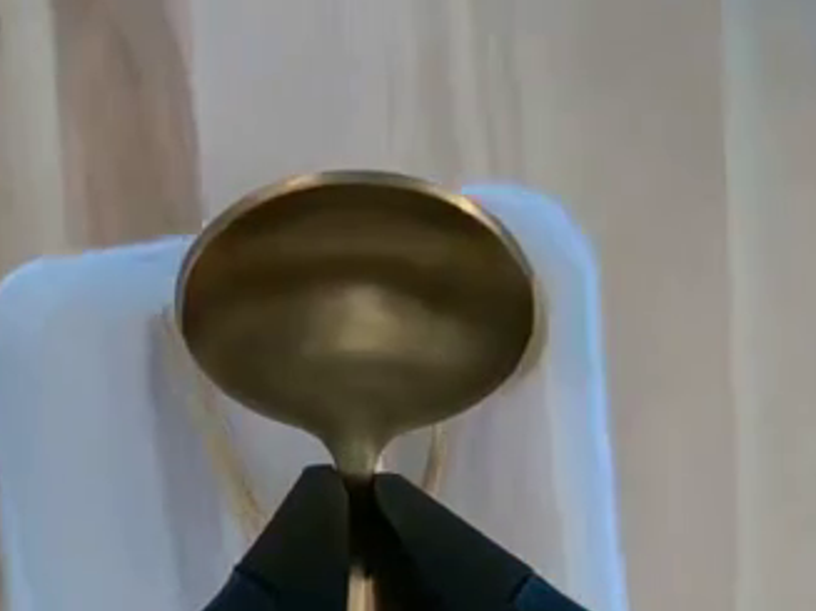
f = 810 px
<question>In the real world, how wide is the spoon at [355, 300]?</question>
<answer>roughly 3.9 cm</answer>
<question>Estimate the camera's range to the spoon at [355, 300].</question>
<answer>roughly 10.4 cm</answer>
